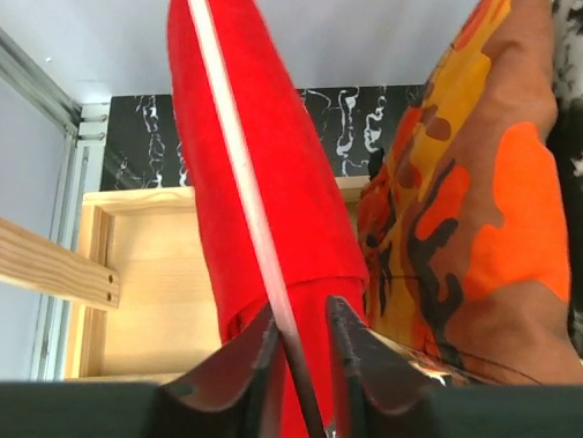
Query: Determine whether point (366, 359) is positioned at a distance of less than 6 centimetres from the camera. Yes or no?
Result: No.
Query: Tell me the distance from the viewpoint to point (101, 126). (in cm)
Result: 67.7 centimetres.
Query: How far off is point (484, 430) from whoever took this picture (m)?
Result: 0.031 metres.
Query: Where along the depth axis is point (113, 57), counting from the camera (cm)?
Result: 59.3 centimetres.
